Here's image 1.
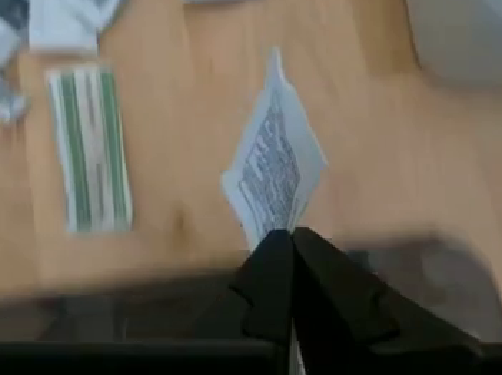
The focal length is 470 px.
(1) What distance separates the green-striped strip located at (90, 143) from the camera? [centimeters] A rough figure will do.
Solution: 24
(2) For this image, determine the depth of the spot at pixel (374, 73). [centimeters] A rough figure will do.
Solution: 26
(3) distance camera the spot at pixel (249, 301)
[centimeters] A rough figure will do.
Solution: 7
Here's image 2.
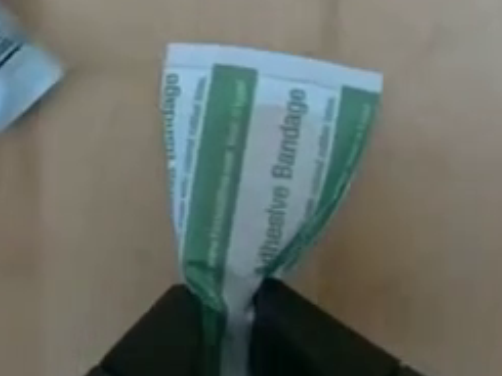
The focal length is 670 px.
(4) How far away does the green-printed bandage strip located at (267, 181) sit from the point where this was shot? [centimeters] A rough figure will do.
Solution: 10
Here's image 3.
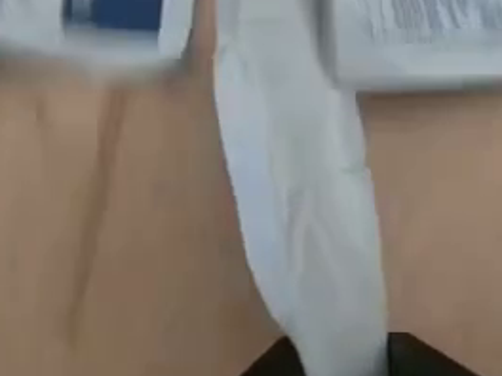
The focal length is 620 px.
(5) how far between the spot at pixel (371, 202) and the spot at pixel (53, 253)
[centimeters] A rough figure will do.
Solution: 6
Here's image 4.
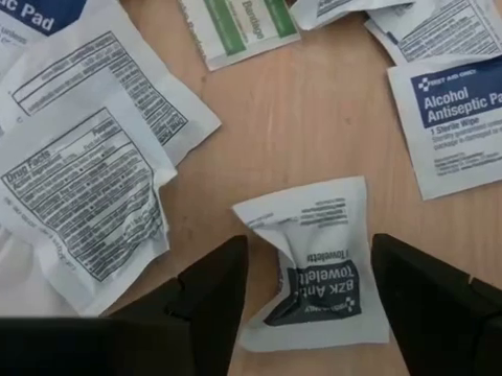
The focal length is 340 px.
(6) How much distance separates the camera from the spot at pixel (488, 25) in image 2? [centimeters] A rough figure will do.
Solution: 11
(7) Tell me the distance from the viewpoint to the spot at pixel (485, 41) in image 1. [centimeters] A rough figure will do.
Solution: 20
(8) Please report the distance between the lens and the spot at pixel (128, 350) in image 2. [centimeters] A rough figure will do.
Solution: 8
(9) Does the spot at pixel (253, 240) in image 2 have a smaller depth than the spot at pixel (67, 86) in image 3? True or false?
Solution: True.
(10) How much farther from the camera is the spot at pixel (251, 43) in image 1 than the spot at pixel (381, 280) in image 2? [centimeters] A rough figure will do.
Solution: 14
